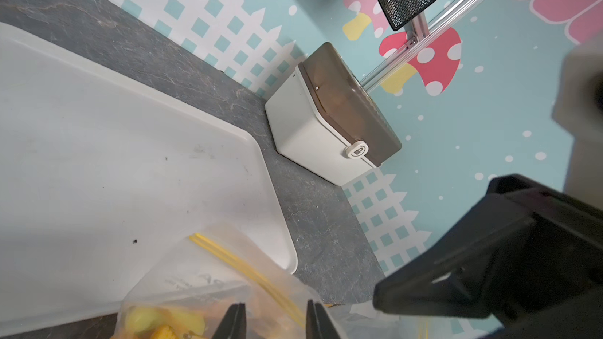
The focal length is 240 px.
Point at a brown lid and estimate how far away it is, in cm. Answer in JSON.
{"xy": [347, 107], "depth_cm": 50.5}
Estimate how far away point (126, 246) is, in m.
0.226
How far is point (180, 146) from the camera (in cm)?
34.8
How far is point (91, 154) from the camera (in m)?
0.246
